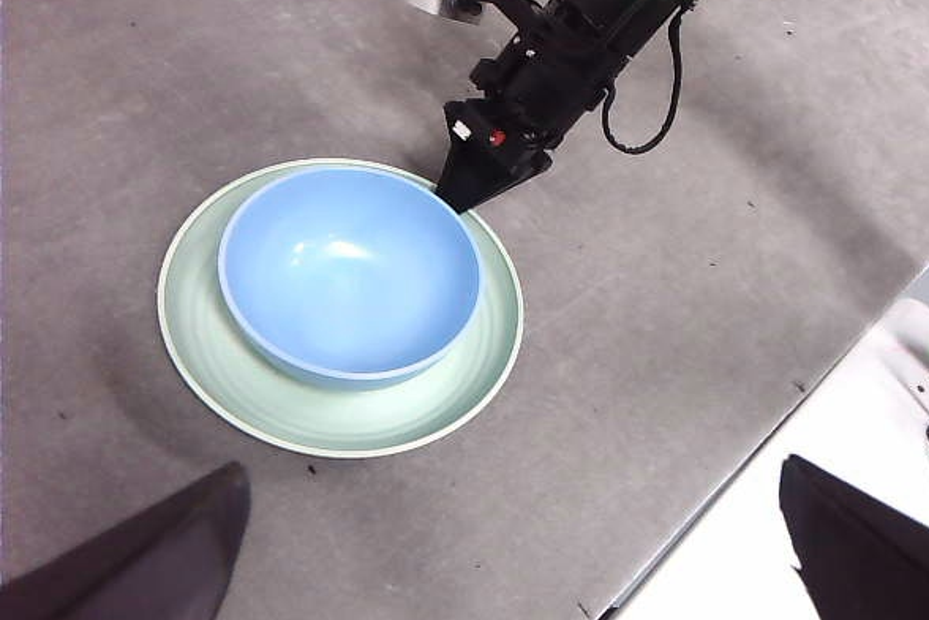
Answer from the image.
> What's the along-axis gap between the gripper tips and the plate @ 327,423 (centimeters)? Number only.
23.6
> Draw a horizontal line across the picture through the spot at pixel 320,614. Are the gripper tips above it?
yes
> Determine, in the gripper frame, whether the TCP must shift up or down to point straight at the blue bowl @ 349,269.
down
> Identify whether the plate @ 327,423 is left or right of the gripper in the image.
left
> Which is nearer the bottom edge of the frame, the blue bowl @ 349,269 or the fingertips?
the fingertips
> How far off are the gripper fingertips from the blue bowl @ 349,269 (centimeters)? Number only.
33.9
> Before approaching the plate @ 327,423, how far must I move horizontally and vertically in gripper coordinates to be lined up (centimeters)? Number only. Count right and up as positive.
(-10.3, -12.4)
